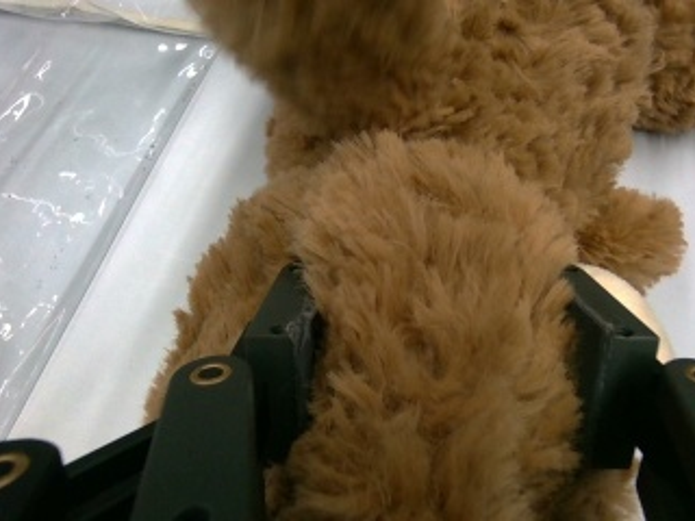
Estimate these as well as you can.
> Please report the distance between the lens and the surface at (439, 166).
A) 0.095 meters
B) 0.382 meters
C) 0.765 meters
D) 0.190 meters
A)
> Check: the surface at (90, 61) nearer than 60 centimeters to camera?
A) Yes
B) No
A)
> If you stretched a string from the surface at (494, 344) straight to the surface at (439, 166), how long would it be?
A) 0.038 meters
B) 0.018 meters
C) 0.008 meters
A)
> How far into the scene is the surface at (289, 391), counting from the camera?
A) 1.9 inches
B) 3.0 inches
B)
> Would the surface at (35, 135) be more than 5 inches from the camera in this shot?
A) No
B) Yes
B)
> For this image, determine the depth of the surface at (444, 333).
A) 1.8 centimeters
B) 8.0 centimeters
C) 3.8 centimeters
B)
